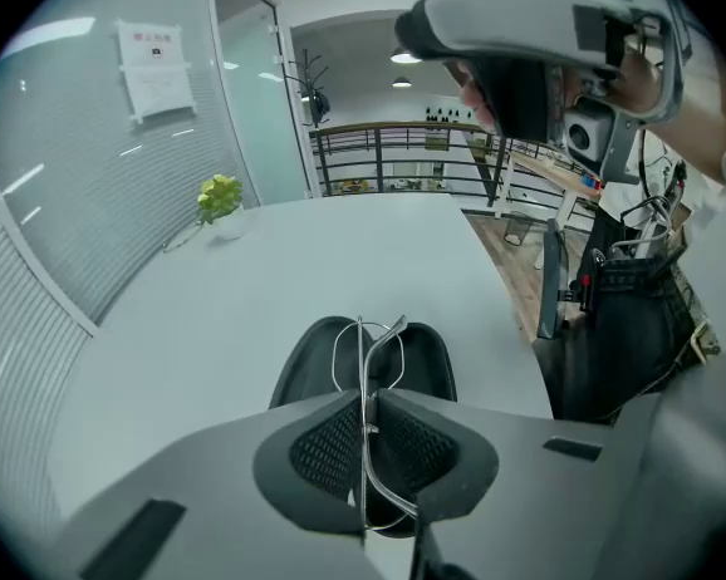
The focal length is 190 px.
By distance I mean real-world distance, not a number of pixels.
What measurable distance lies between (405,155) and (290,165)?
1.466 metres

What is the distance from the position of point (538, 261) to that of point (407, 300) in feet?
6.427

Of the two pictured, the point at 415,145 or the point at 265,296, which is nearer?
the point at 265,296

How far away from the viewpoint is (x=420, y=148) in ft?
6.893

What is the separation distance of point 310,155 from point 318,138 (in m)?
0.184

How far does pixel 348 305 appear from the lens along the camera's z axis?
0.780ft

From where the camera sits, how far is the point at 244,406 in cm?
15.7

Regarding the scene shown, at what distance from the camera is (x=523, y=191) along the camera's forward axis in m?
2.088

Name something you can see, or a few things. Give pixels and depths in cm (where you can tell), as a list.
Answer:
- open case [309,363]: 15.2 cm
- thin wire-framed glasses [372,344]

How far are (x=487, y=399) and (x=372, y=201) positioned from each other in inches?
18.94

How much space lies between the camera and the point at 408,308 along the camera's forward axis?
0.226 metres

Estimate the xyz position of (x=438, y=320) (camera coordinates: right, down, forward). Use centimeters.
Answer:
(8.8, 3.5, 20.9)

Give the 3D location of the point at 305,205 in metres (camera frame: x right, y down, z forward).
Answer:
(-0.163, -0.244, 0.511)

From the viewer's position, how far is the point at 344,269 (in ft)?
0.950

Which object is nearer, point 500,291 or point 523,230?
point 500,291

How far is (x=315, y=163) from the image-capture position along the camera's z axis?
191.9cm

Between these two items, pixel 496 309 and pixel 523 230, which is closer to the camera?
pixel 496 309

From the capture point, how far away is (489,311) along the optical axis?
209 millimetres
